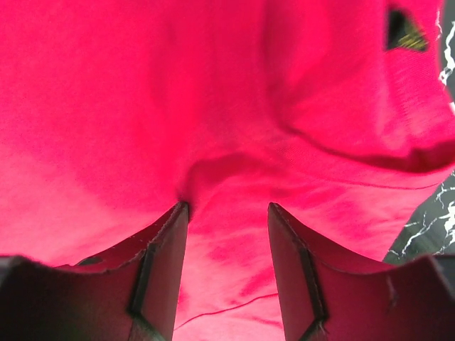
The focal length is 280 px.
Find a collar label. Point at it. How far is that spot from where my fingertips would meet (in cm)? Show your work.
Where the fingertips would meet: pixel (227, 209), depth ≈ 14.9 cm
Collar label: pixel (405, 32), depth ≈ 11.3 cm
Forward = object depth - fingertip depth = 11.3 - 14.9 = -3.6 cm
Right of the fingertips ≈ 7.4 cm
Down from the fingertips ≈ -7.7 cm
Straight-line distance = √(forward² + right² + down²) = √((-3.6)² + 7.4² + (-7.7)²) = 11.3 cm
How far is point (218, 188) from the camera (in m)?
0.145
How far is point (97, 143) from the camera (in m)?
0.125
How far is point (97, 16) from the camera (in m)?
0.097
